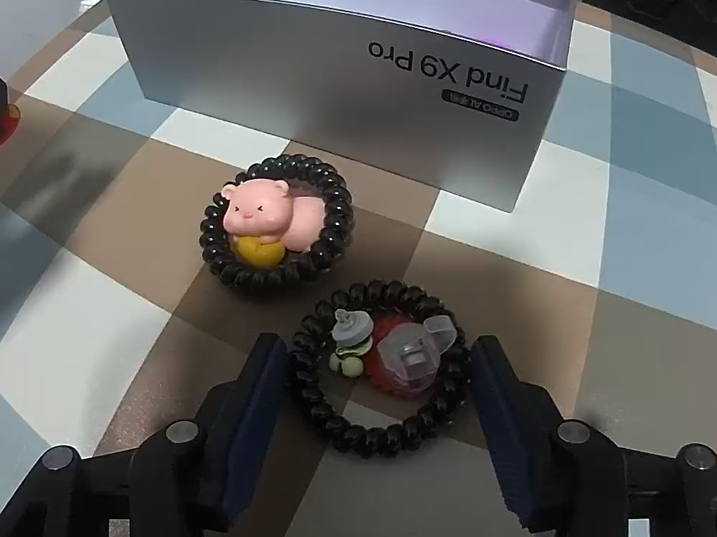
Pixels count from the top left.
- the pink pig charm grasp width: 1.9 centimeters
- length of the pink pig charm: 3.1 centimeters
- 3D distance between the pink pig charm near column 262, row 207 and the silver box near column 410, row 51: 6.2 centimeters
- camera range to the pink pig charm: 12.9 centimeters
